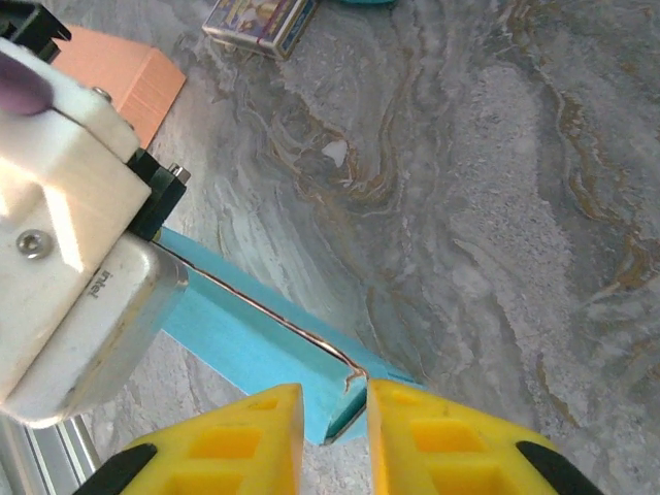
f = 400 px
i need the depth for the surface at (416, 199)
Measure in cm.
I'd estimate 26.8 cm.
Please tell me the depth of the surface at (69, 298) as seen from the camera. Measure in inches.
About 2.9 in from the camera.
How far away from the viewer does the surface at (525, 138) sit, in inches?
Roughly 10.0 in from the viewpoint.
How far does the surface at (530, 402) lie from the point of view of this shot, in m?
0.217 m, roughly.
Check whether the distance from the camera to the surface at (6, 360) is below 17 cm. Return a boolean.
true
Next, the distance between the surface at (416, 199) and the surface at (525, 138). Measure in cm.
About 7.8 cm apart.
